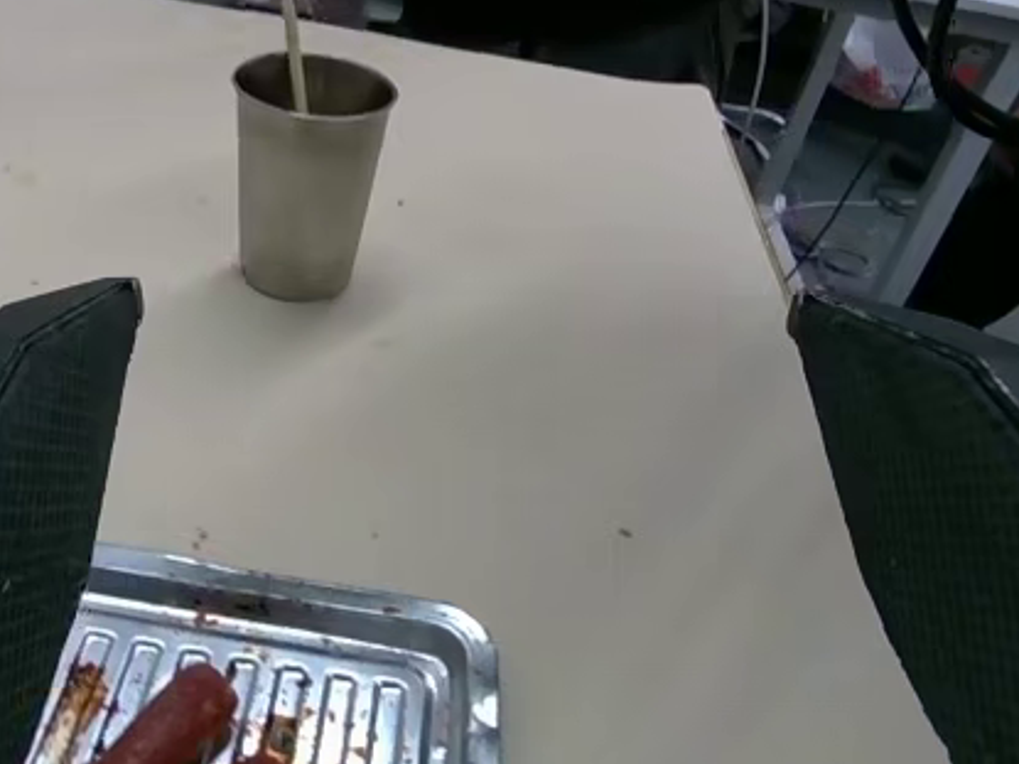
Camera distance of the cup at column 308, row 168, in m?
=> 0.372 meters
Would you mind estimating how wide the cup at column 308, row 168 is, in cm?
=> 5.2 centimeters
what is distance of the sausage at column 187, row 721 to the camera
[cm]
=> 21.6 centimeters
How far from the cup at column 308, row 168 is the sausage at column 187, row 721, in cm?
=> 20.8 centimeters
